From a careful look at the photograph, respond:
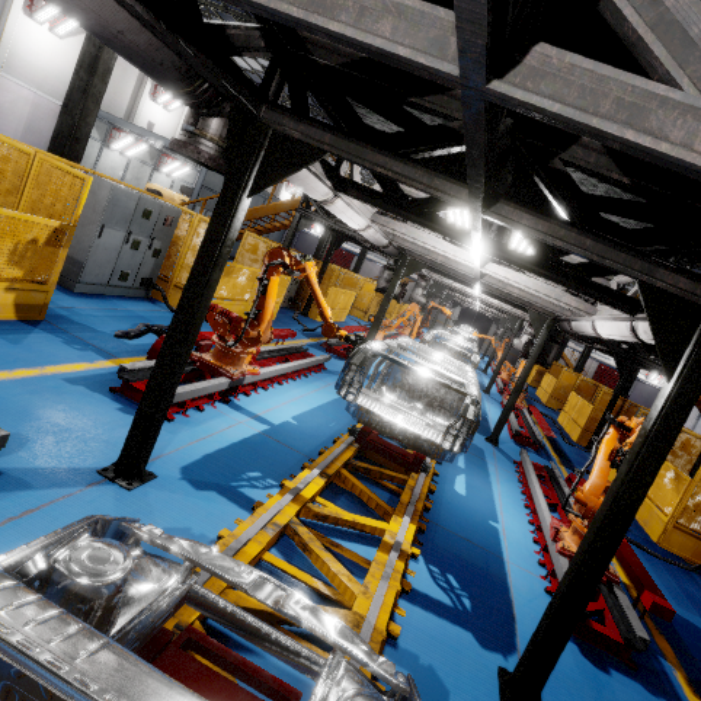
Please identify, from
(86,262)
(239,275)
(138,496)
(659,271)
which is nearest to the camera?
(659,271)

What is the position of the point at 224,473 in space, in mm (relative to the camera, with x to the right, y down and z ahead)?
(-1332, 1334, 5265)

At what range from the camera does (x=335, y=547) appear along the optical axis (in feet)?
15.1

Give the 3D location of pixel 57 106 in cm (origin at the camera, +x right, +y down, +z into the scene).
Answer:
(-1491, -1260, 2543)

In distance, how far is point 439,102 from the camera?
359cm

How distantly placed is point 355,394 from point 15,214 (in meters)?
4.91

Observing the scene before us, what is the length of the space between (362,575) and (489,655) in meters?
1.30

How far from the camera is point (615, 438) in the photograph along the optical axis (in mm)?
5875

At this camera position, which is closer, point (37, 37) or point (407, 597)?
point (407, 597)

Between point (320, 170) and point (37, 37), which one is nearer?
point (320, 170)

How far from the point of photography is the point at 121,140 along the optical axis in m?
26.3

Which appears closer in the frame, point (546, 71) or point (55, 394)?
point (546, 71)

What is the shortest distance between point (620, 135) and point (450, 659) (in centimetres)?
403

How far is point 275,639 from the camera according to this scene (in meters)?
2.52

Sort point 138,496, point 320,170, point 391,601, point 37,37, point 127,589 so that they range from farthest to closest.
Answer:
point 37,37 → point 320,170 → point 138,496 → point 391,601 → point 127,589

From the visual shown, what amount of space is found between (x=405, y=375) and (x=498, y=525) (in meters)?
3.54

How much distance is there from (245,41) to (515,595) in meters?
5.89

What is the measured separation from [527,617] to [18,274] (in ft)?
25.2

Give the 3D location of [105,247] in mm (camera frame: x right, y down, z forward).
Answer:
(-4694, -2009, 9556)

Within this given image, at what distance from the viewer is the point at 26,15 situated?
73.3 ft

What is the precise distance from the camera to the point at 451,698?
3.45 m

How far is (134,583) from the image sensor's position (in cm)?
240

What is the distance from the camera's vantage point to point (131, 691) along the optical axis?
1373 millimetres
